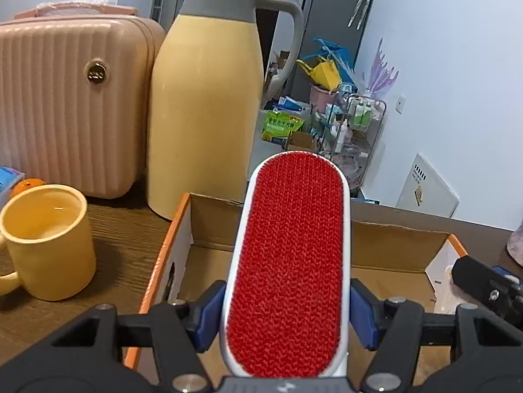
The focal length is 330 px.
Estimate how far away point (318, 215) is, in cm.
15.8
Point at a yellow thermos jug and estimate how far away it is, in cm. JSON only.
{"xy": [207, 94], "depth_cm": 33.9}
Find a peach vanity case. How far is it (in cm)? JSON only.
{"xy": [54, 103], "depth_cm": 31.4}
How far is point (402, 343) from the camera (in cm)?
7.5
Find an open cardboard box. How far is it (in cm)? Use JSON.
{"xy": [396, 264], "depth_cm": 41.1}
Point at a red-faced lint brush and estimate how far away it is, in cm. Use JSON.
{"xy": [290, 264], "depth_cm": 14.0}
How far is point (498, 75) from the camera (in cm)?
92.8
